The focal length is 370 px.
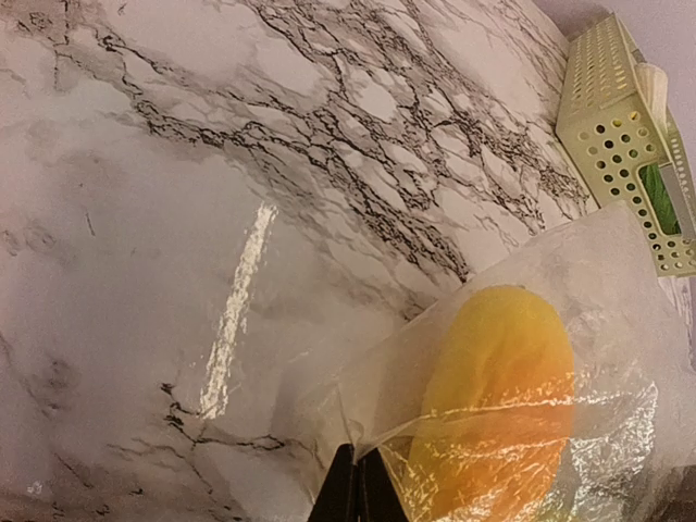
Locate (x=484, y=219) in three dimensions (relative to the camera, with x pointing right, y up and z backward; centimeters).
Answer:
(6.8, 2.6, -18.3)

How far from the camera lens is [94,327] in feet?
0.29

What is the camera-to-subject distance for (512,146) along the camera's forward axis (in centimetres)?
21.4

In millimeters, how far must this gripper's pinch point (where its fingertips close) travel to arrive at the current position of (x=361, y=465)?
16

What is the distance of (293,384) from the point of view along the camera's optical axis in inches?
4.58

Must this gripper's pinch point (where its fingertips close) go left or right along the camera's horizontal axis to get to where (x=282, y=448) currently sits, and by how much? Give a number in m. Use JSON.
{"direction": "left", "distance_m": 0.025}

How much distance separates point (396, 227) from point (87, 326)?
4.69 inches

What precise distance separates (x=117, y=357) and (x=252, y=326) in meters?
0.04

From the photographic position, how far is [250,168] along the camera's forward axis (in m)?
0.12

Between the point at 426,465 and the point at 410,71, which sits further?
the point at 410,71

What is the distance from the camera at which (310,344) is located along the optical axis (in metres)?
0.12

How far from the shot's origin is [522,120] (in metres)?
0.23

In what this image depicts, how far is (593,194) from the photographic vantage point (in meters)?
0.27

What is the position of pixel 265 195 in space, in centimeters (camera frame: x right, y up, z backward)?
(-3.1, 2.5, -12.3)

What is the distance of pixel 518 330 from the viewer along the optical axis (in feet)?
0.39

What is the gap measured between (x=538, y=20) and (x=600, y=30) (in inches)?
3.13

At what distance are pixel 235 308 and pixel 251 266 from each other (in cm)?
1.5

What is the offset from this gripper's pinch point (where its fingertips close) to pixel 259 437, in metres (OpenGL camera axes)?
(-0.032, -0.001, -0.014)

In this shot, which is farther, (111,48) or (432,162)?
(432,162)

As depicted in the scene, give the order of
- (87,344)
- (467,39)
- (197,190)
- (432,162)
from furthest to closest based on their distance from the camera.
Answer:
(467,39) > (432,162) > (197,190) > (87,344)

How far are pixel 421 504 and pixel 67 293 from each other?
12.5 centimetres

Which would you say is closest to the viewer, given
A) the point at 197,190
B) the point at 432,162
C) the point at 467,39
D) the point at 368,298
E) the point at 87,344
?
the point at 87,344

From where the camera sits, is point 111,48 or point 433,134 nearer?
point 111,48

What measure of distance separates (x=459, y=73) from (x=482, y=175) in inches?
2.84

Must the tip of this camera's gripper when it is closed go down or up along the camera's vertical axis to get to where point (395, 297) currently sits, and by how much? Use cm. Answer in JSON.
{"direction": "up", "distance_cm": 4.2}

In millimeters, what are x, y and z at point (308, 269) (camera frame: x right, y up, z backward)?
(-16, 0, -127)

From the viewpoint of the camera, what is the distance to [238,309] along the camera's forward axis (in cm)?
11.2
